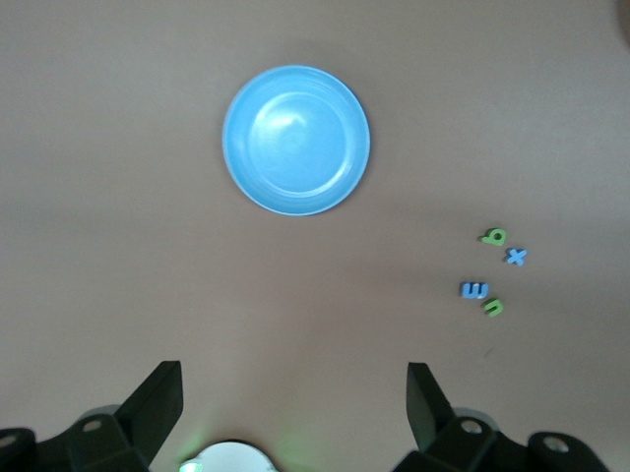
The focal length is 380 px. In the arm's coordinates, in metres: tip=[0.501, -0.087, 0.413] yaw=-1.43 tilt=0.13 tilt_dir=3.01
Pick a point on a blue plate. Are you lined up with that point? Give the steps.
Blue plate: pixel (296, 132)
Going straight down, the gripper lands at: (321, 222)
Gap right in the picture ~ -0.032 m
Gap up in the picture ~ 0.130 m
Picture right, in the arm's axes = (cos(yaw), sin(yaw)) = (cos(-1.43), sin(-1.43)) = (0.140, -0.990)
Picture up, in the arm's axes = (-sin(yaw), cos(yaw)) = (0.990, 0.140)
Move = gap right * picture right + gap up * picture up = -0.032 * (0.140, -0.990) + 0.130 * (0.990, 0.140) = (0.124, 0.050) m
Goal = tip + move = (0.501, -0.087) + (0.124, 0.050) = (0.625, -0.037) m
Length of the move = sqrt(0.124**2 + 0.050**2) = 0.134 m
Lined up (within 0.02 m)? 0.134 >= 0.02, so no
